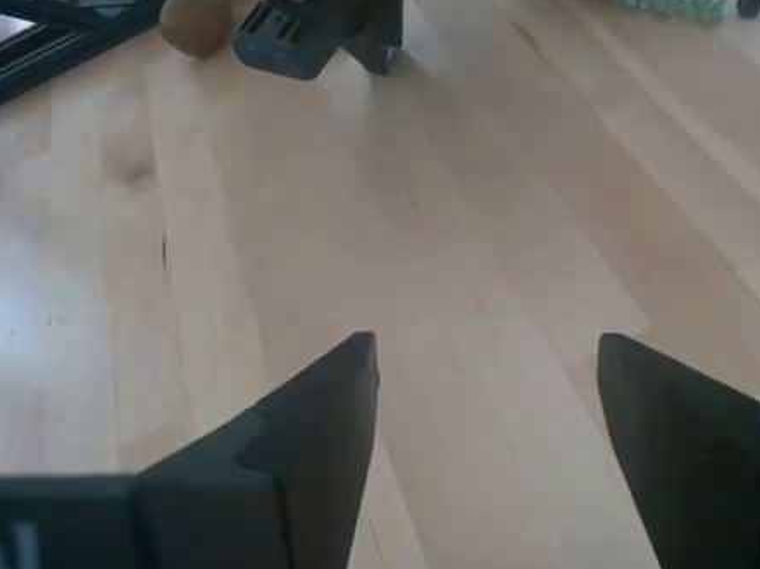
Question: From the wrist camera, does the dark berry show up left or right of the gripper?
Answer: Right

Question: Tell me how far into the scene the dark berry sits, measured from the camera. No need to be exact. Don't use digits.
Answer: Thirty-three centimetres

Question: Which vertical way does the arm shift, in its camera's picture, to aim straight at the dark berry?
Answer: Up

